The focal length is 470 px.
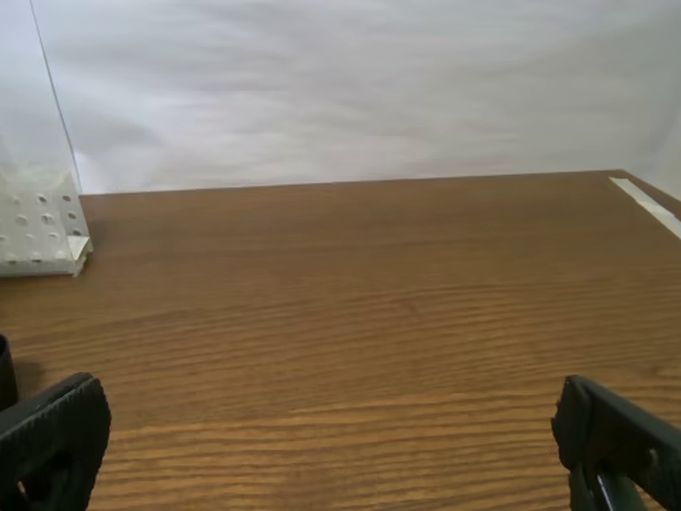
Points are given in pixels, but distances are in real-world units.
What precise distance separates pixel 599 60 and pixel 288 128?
42.2 cm

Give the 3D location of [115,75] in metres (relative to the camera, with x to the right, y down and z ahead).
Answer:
(-0.258, -0.206, 0.526)

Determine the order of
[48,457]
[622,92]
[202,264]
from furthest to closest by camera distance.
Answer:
[622,92]
[202,264]
[48,457]

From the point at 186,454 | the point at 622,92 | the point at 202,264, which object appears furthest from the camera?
the point at 622,92

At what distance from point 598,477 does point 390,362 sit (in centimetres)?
27.5

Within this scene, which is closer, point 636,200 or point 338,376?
point 338,376

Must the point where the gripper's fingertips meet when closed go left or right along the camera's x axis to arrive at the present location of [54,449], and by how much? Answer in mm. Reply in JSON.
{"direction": "left", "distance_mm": 48}

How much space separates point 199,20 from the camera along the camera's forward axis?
513 millimetres

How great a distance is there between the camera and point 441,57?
58.2 cm

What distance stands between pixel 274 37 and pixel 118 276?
31.8 cm

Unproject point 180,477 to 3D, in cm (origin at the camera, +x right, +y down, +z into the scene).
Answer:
(-9.4, 13.1, 26.8)

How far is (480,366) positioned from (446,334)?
1.62 inches

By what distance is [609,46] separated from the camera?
61.4cm

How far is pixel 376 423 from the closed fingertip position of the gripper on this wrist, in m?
0.224

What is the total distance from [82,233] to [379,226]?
31.2 cm

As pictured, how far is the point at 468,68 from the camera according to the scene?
0.596 m

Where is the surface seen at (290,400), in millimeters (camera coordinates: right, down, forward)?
(-35, 101, 320)

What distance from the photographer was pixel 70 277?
1.435 ft

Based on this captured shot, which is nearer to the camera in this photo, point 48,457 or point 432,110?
point 48,457

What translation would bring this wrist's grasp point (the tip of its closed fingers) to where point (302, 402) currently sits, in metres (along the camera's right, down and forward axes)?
(-0.024, 0.070, 0.220)

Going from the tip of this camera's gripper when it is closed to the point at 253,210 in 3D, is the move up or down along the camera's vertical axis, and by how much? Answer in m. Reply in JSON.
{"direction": "up", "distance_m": 0.086}

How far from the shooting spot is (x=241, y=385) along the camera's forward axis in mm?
331

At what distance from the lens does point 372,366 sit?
351 millimetres

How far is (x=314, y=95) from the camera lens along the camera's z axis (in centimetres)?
57.8

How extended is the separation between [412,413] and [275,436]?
0.303 ft

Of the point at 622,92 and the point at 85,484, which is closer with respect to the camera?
the point at 85,484

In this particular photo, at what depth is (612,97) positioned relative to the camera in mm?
653
